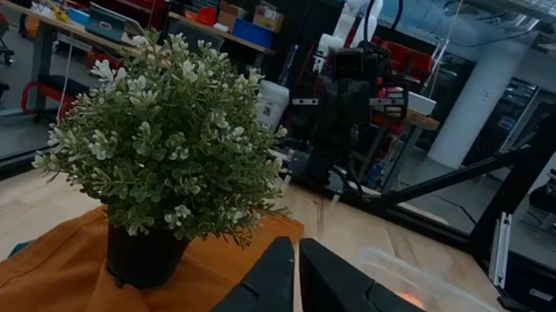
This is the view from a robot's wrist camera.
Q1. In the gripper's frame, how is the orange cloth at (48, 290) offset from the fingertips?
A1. Left by 0.188 m, down by 0.120 m, forward by 0.155 m.

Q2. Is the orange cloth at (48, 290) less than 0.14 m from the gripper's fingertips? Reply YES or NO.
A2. NO.

